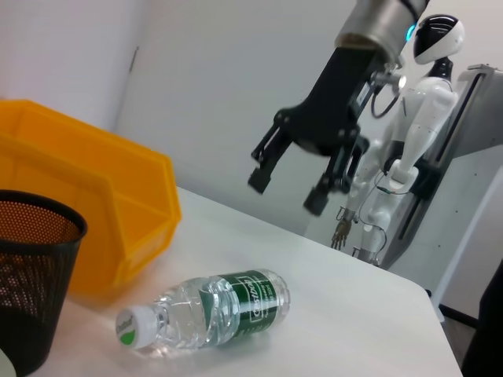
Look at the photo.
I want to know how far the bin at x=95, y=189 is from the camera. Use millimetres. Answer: 398 mm
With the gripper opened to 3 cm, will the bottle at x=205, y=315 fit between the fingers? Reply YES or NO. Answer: NO
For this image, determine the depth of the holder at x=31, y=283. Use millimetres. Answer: 304 mm
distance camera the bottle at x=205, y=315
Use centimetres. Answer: 39 cm
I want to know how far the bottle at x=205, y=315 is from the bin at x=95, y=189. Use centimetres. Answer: 14 cm
